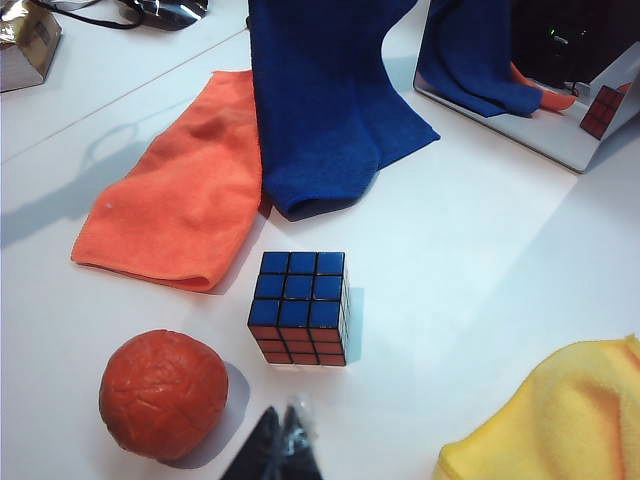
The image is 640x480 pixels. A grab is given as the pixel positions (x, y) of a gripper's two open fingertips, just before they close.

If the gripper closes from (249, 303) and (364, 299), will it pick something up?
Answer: Yes

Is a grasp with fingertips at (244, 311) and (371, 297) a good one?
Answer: Yes

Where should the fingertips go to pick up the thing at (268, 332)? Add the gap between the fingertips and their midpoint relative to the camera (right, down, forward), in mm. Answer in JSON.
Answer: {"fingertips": [[242, 315], [369, 305]], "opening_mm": 89, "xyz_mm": [-14, 50, 313]}

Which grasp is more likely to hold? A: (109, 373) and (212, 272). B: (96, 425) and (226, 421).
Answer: B

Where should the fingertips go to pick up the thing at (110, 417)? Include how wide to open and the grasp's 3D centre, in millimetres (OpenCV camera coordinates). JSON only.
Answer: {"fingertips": [[110, 463], [221, 336]], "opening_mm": 90, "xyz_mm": [-94, 94, 274]}

